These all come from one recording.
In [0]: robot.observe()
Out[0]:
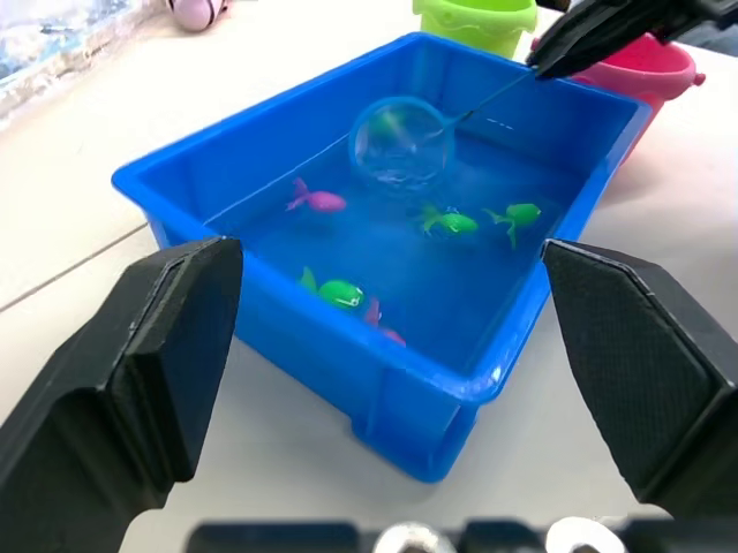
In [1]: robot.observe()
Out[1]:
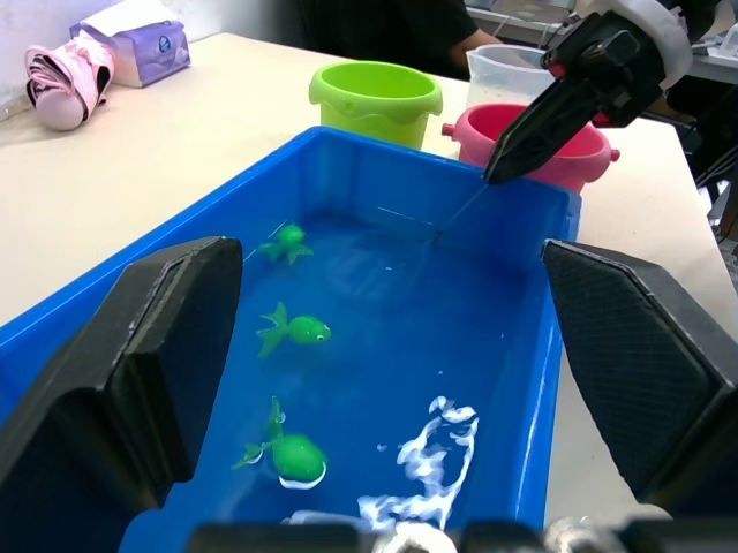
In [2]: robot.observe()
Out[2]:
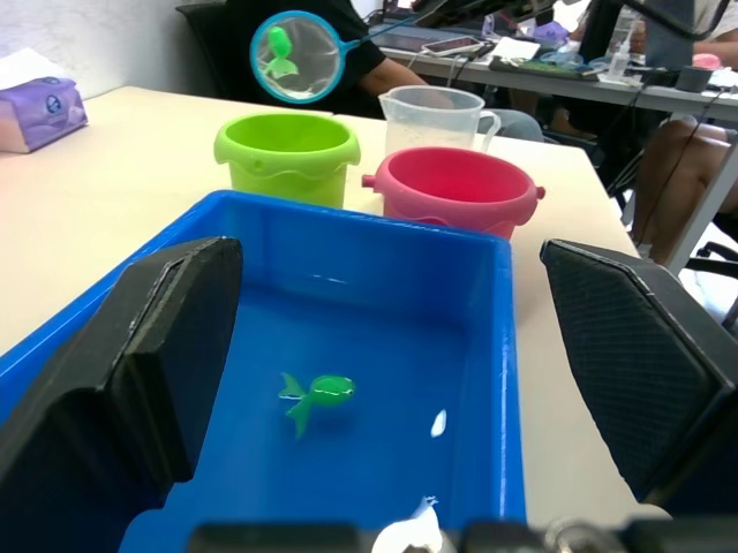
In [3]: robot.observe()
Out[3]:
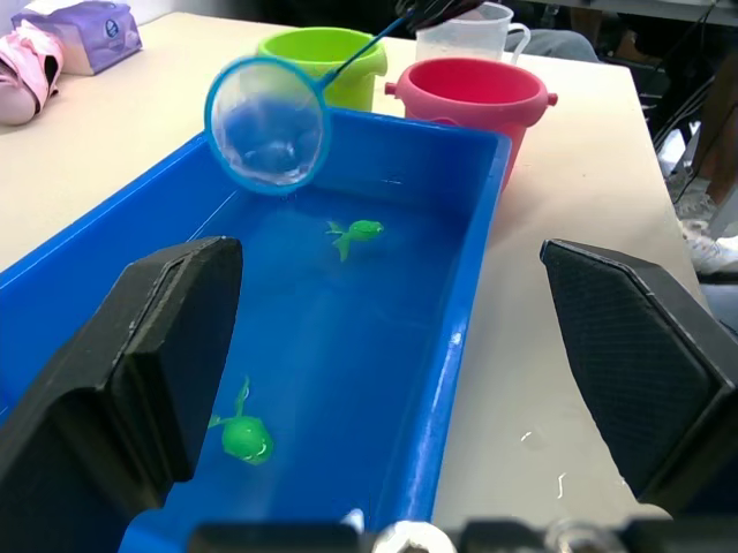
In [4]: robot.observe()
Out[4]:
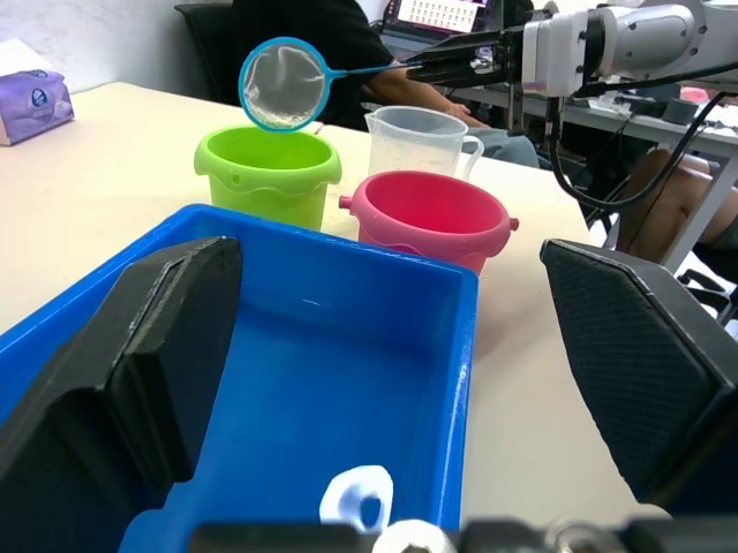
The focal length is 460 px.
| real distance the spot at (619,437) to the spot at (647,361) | 16 mm |
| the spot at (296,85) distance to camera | 366 mm |
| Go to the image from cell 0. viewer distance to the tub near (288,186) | 293 mm |
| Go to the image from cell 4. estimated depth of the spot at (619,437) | 73 mm |
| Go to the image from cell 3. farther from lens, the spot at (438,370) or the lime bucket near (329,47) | The lime bucket near (329,47) |
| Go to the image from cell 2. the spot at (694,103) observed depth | 1011 mm |
